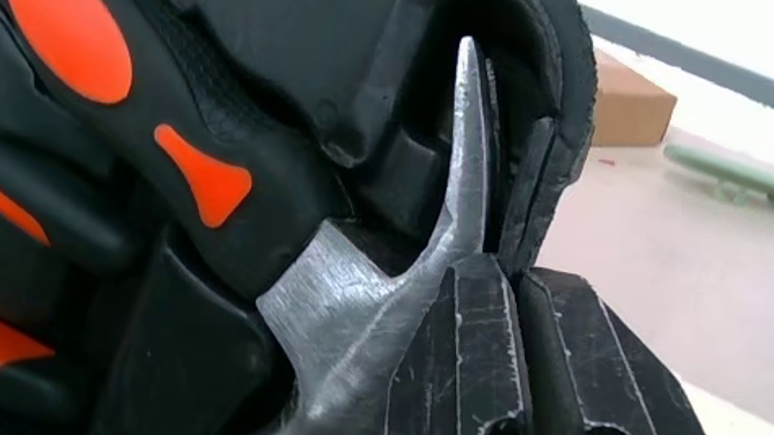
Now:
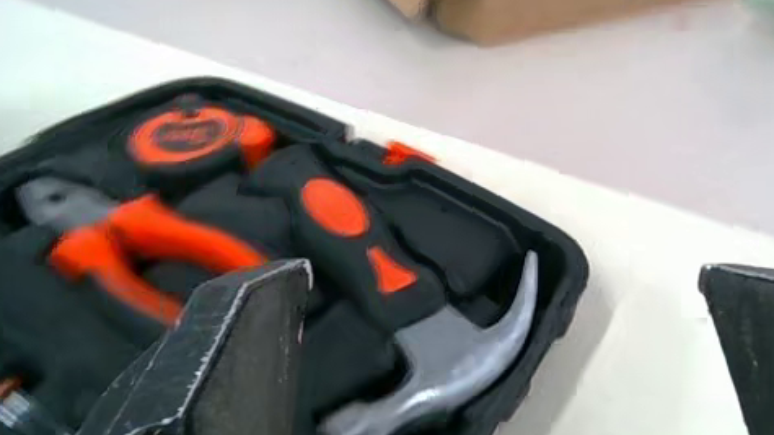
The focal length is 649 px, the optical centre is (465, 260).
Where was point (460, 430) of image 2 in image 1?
out of view
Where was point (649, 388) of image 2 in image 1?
out of view
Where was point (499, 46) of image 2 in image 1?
hidden
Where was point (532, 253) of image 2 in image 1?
moved
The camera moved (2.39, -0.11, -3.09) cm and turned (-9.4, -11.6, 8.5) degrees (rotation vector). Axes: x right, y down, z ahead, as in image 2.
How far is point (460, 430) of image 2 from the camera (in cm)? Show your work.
Match in image 1: out of view, so can't triangulate
Estimated depth ≈ 19.7 cm
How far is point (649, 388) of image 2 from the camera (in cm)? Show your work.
Match in image 1: out of view, so can't triangulate
Estimated depth ≈ 21.5 cm
